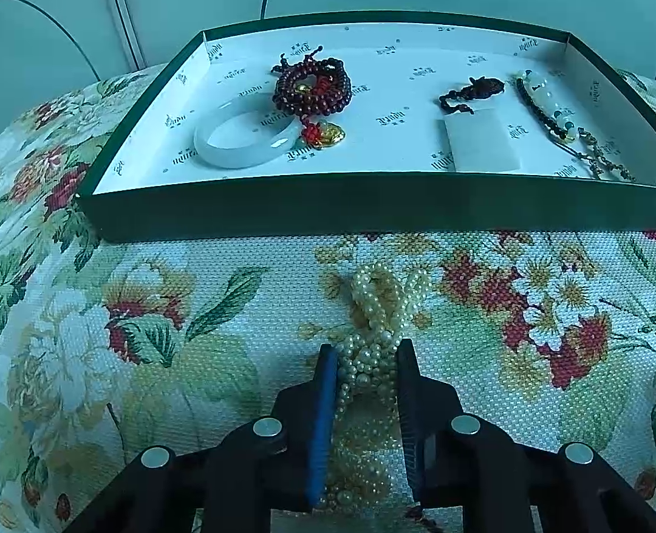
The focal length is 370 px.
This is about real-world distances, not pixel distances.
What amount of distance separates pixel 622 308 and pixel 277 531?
0.17m

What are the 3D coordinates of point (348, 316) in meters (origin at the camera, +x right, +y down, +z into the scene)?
(0.008, 0.019, 0.143)

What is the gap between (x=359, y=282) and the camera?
149mm

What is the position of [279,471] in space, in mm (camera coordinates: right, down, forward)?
(-11, 43, 70)

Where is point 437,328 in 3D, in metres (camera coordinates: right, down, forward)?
(0.041, 0.024, 0.136)

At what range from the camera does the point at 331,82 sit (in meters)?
0.22

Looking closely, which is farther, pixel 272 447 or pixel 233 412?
pixel 233 412

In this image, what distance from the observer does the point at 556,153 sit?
187 mm

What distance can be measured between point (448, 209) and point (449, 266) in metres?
0.02

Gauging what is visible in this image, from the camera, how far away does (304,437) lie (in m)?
0.08

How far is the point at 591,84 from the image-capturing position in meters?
0.22

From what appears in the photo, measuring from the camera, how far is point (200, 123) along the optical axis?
216 millimetres

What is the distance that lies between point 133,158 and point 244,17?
0.772 feet

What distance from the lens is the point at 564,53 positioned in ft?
0.81

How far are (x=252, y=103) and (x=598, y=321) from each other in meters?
0.23

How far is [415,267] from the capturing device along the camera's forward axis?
152mm

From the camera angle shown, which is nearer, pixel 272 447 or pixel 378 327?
pixel 272 447

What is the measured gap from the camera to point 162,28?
0.33 meters

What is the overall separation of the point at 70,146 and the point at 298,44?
8.39 inches

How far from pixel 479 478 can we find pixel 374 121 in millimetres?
201

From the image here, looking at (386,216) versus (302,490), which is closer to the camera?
(302,490)

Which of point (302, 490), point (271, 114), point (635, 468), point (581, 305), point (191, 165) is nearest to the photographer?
point (302, 490)

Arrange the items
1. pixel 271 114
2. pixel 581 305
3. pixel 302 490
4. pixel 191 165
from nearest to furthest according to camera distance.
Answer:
pixel 302 490, pixel 581 305, pixel 191 165, pixel 271 114
